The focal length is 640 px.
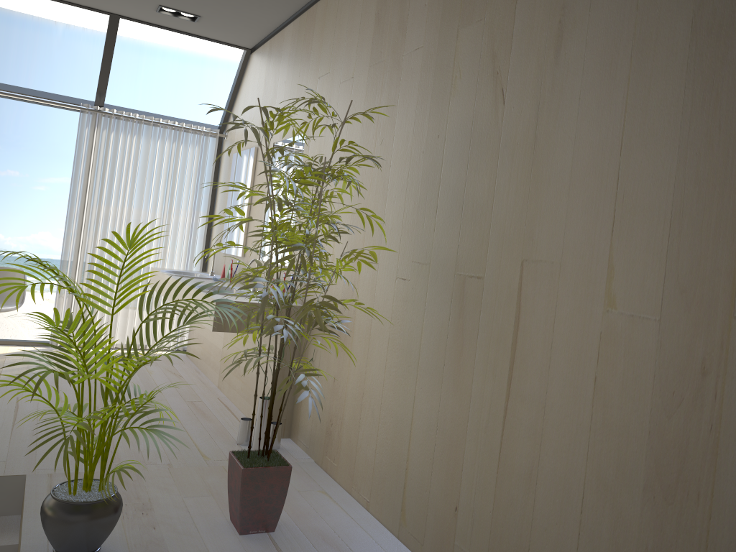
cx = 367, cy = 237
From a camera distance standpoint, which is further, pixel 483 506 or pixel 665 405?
pixel 483 506

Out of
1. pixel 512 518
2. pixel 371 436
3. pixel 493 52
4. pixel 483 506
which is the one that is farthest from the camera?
pixel 371 436

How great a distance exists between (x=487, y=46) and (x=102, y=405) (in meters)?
3.13

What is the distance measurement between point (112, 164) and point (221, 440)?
3.03m

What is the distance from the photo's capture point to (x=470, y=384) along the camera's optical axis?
2269 mm

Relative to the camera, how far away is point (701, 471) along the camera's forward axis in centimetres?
147

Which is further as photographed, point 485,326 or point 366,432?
point 366,432

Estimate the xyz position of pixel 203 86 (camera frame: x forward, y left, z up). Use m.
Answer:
(15.62, 4.05, 3.71)

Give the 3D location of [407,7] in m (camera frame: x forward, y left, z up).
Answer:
(3.04, -0.19, 1.10)

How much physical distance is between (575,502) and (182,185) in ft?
15.7

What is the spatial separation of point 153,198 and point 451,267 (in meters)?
4.01

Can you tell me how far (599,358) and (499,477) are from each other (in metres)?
0.58

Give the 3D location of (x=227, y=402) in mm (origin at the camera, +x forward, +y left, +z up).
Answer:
(4333, 957, -1124)

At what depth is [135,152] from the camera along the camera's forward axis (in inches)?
222

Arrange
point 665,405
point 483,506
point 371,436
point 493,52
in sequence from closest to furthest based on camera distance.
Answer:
1. point 665,405
2. point 483,506
3. point 493,52
4. point 371,436

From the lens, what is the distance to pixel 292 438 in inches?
145

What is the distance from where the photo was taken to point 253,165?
16.4ft

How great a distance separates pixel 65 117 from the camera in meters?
14.7

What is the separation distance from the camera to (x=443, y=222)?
254 cm

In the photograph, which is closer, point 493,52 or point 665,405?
point 665,405

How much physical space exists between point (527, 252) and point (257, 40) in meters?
3.85

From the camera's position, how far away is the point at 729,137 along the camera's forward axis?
151 centimetres

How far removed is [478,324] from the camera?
2269 mm
